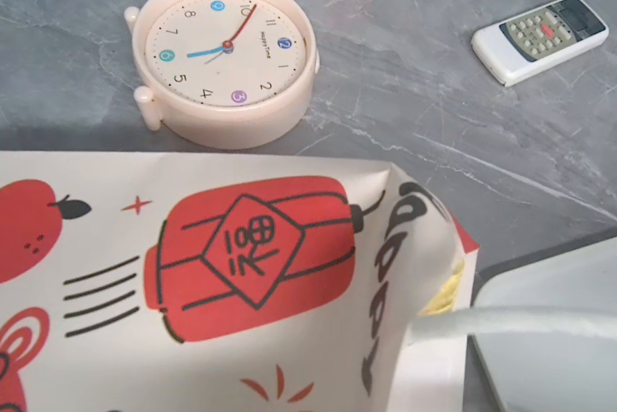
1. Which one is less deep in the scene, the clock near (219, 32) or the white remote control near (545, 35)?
clock
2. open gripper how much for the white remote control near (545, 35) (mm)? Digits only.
54
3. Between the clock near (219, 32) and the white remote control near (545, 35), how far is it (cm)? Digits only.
27.5
